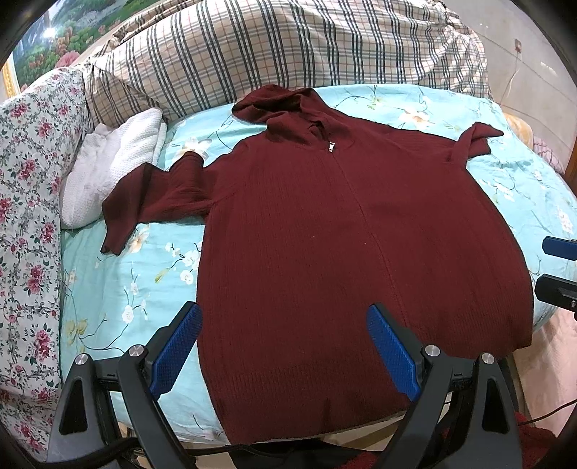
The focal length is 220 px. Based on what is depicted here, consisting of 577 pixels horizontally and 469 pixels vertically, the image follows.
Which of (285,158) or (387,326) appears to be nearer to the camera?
(387,326)

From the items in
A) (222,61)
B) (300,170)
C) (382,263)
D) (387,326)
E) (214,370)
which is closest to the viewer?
(387,326)

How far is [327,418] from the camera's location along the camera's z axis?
0.16 meters

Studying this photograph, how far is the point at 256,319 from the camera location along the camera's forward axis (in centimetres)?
23.6

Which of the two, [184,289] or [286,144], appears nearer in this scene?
[184,289]

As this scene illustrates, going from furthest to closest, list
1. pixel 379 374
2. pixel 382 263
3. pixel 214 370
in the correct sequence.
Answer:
1. pixel 382 263
2. pixel 214 370
3. pixel 379 374

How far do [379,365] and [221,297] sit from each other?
195mm

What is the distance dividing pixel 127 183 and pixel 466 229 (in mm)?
591

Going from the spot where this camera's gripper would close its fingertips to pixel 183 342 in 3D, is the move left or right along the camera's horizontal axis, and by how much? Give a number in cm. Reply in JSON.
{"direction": "left", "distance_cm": 4.6}

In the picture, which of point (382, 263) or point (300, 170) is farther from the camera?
point (300, 170)

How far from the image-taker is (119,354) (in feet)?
0.72

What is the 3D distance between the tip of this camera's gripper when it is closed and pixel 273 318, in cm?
11.5

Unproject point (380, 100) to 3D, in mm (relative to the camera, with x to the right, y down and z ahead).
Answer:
(276, -405, 497)

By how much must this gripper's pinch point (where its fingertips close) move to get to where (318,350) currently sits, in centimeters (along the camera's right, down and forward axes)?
(3.5, 7.5, 7.6)

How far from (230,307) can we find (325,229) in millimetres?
157

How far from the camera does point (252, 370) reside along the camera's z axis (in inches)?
7.99

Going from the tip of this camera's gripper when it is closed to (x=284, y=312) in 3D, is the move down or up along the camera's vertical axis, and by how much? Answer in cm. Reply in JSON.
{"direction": "down", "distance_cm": 4.3}

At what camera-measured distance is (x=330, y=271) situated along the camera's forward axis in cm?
26.0

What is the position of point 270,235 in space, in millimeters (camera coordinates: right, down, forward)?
(-19, -10, 302)

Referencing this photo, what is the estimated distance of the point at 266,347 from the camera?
0.22 m

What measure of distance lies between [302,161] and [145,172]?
310mm

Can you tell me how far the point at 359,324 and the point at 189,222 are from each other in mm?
295

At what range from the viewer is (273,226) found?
0.31 metres

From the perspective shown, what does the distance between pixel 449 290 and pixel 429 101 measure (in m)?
0.62

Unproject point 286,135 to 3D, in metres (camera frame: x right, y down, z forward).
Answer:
(0.005, -0.226, 0.433)

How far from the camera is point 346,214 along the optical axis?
30.6 centimetres

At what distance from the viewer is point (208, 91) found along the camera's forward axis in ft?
1.63
